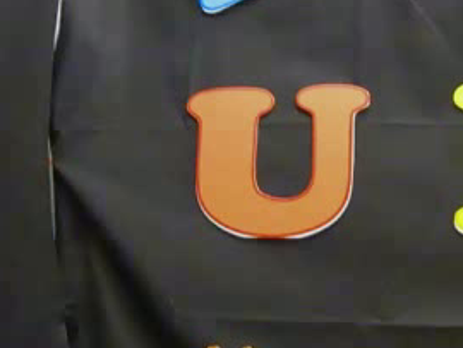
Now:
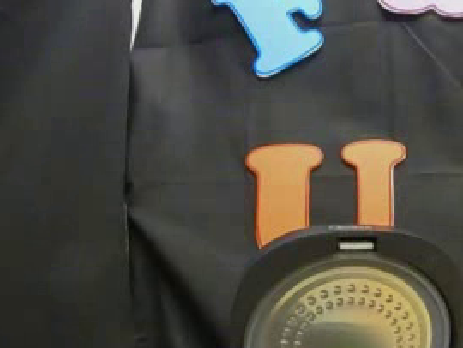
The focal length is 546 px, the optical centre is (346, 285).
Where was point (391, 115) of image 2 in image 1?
[355, 57]
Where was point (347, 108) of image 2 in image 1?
[304, 48]
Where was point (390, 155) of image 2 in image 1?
[351, 101]
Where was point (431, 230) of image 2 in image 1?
[395, 187]
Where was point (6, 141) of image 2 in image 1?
out of view
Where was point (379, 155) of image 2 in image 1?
[339, 101]
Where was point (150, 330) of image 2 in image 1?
[80, 298]
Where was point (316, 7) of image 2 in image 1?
out of view
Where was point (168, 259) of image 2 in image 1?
[99, 219]
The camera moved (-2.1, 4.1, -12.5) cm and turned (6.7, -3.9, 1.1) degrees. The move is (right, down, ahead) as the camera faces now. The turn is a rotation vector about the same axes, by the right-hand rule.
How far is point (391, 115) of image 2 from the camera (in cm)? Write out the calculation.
Match in image 1: (355, 57)
Lens distortion: too large to triangulate
Depth by eye ≈ 104.3 cm
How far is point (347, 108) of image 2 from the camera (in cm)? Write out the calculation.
Match in image 1: (304, 48)
Lens distortion: too large to triangulate
Depth by eye ≈ 105.7 cm
